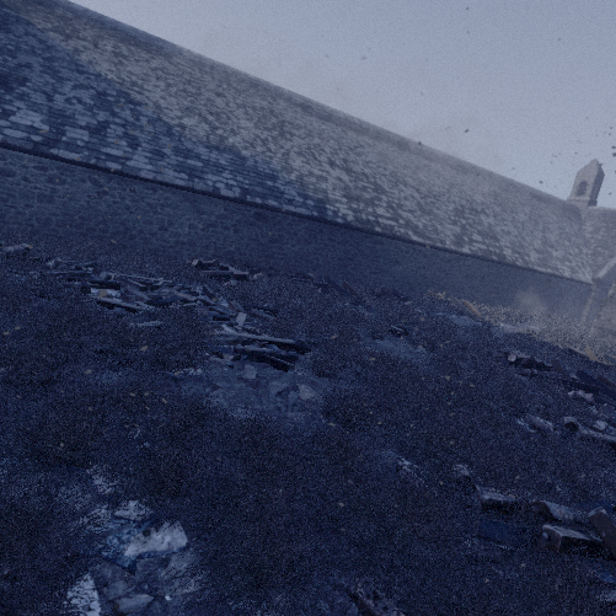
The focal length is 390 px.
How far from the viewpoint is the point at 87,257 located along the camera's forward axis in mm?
11168

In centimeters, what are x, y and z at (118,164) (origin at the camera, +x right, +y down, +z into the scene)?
(-607, -466, 1246)

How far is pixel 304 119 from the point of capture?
769 inches

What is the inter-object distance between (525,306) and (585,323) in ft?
13.1

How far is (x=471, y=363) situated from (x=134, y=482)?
8242 mm

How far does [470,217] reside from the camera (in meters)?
22.2

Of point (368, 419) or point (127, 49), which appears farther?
point (127, 49)

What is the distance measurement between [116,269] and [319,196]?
8966 millimetres

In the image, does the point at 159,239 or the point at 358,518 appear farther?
the point at 159,239

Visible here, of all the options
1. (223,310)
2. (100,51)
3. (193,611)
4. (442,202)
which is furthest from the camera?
(442,202)

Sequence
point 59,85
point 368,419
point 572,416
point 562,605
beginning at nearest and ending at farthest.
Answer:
1. point 562,605
2. point 368,419
3. point 572,416
4. point 59,85

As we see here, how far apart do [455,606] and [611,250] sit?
1264 inches

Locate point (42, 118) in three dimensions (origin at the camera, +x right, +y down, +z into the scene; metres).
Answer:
(-8.25, -5.93, 12.00)

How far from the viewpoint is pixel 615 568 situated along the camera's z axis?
361cm

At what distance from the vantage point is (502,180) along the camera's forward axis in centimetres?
2800

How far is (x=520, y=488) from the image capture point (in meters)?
4.36

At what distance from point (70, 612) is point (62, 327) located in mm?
4057

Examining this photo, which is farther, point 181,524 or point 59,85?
point 59,85

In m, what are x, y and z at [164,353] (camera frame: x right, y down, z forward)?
(-2.13, 0.65, 5.99)

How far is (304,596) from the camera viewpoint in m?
2.77

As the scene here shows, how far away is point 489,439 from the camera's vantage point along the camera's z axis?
5647 mm

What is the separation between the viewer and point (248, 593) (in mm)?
2810

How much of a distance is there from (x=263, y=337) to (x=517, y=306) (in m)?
20.0
